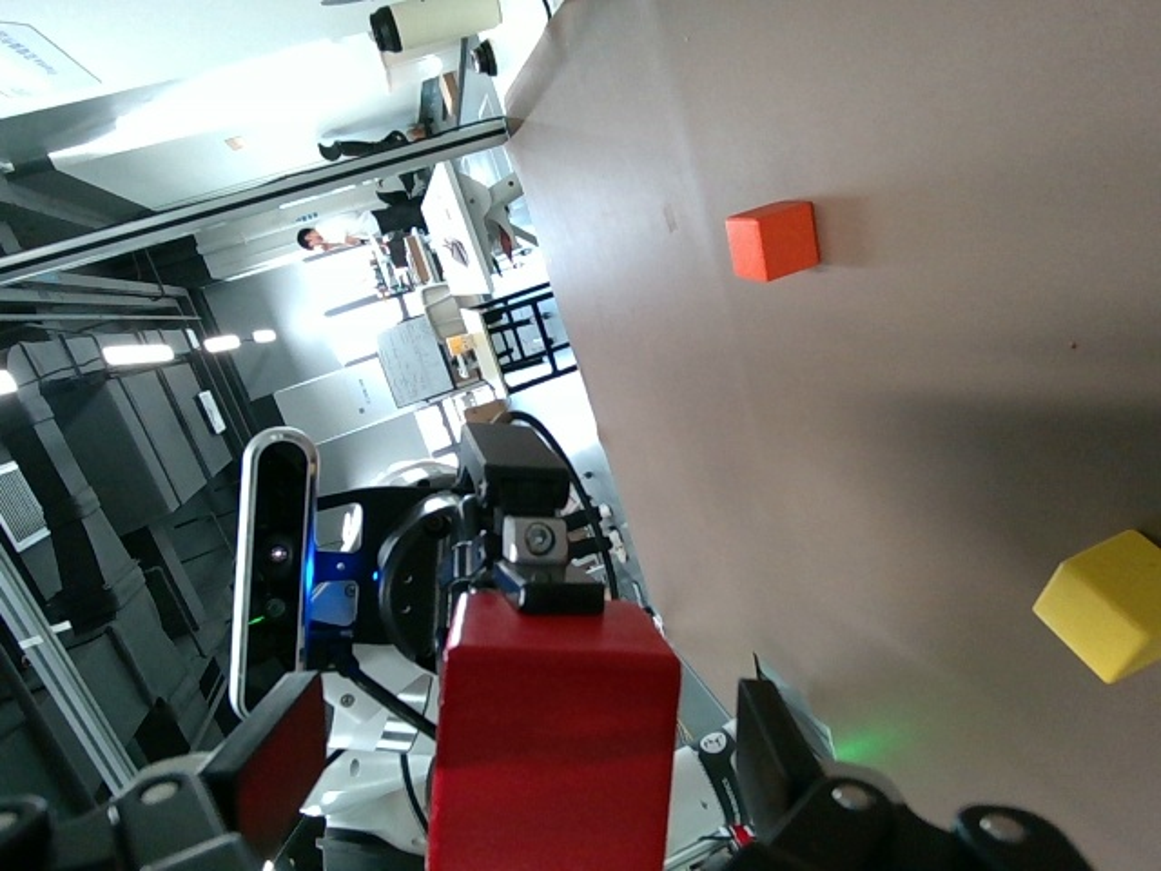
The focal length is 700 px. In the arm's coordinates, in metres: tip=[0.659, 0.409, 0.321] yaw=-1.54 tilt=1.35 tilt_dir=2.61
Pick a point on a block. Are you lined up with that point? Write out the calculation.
Block: pixel (554, 744)
Going straight down, the gripper lands: right of the picture
Error right in the picture ≈ 0.013 m (measured parallel to the ground, though from here the point appears left of the landing spot)
Error up in the picture ≈ 0.013 m
Picture right, in the arm's axes = (cos(yaw), sin(yaw)) = (cos(-1.54), sin(-1.54)) = (0.031, -1.000)
Picture up, in the arm's axes = (-sin(yaw), cos(yaw)) = (1.000, 0.031)
Move = error right × picture right + error up × picture up = 0.013 × (0.031, -1.000) + 0.013 × (1.000, 0.031) = (0.013, -0.013) m
Goal = tip + move = (0.659, 0.409) + (0.013, -0.013) = (0.672, 0.396) m
Distance to move = √(0.013² + (-0.013)²) = 0.018 m
Lined up (within 0.02 m)? 0.018 < 0.02, so yes
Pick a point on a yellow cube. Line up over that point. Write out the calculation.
Yellow cube: pixel (1105, 605)
Going straight down, the gripper lands: right of the picture
Error right in the picture ≈ 0.048 m (measured parallel to the ground, though from here the point appears left of the landing spot)
Error up in the picture ≈ -0.169 m
Picture right, in the arm's axes = (cos(yaw), sin(yaw)) = (cos(-1.54), sin(-1.54)) = (0.031, -1.000)
Picture up, in the arm's axes = (-sin(yaw), cos(yaw)) = (1.000, 0.031)
Move = error right × picture right + error up × picture up = 0.048 × (0.031, -1.000) + (-0.169) × (1.000, 0.031) = (-0.168, -0.053) m
Goal = tip + move = (0.659, 0.409) + (-0.168, -0.053) = (0.491, 0.356) m
Distance to move = √((-0.168)² + (-0.053)²) = 0.176 m
Lined up before the move (within 0.02 m)? 0.176 ≥ 0.02, so no
